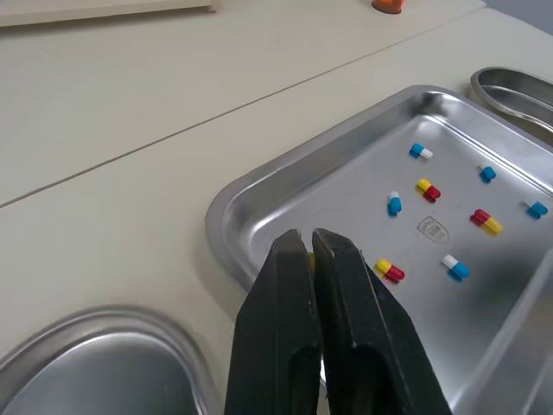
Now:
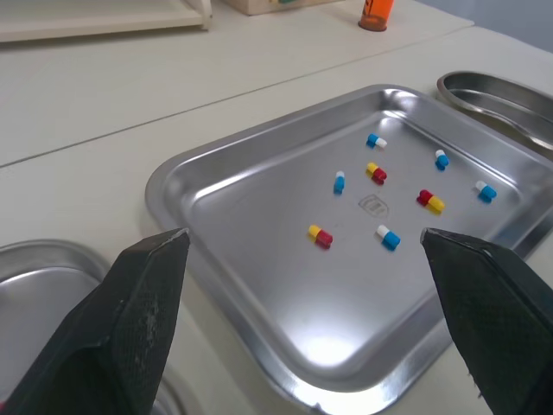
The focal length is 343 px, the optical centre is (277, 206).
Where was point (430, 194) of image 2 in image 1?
[487, 215]
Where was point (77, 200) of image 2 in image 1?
[118, 239]
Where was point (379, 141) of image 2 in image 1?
[425, 152]
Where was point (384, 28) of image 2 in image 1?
[399, 11]
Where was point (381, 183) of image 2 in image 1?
[433, 201]
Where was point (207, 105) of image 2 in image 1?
[237, 109]
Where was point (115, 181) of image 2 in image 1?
[157, 213]
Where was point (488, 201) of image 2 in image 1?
[537, 217]
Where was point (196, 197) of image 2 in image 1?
[254, 231]
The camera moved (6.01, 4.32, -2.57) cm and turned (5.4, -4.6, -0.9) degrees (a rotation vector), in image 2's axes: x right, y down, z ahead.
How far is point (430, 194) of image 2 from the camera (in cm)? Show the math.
In image 1: (487, 215)
Lens distortion: small
With the camera's turn undone = (487, 215) rotated by (-5.4, 4.6, 0.9) degrees = (528, 253)
Disparity in x = 528 - 430 = 98 px
Pixels from centre = 528 - 277 = 251 px
Depth = (focal length × move right - pixels from centre × move ahead) / disparity = (343 × 6.01 - 251 × (-2.57)) / 98 = (2061.43 - (-645.07)) / 98 = 2706.5 / 98 = 27.6 cm
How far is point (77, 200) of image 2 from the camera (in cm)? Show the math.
In image 1: (118, 239)
Lens distortion: small
With the camera's turn undone = (118, 239) rotated by (-5.4, 4.6, 0.9) degrees = (148, 268)
Disparity in x = 148 - 77 = 71 px
Pixels from centre = 148 - 277 = -129 px
Depth = (focal length × move right - pixels from centre × move ahead) / disparity = (343 × 6.01 - (-129) × (-2.57)) / 71 = (2061.43 - 331.53) / 71 = 1729.9 / 71 = 24.4 cm
